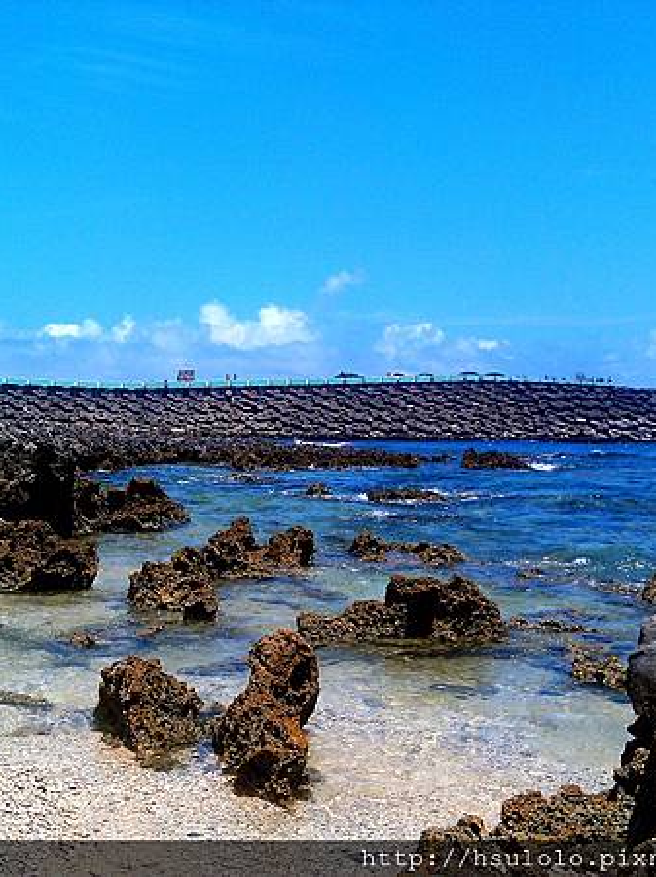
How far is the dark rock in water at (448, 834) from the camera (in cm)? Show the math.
Endpoints: (418, 848), (484, 823)
Physical size ~ 33.4 cm
Size in the image = sqrt((484 - 418)**2 + (848 - 823)**2) = 71 px
Focal length ~ 970 px
Depth = focal length * physical size / size in the image = 970 * 33.4 / 71 = 456.3 cm
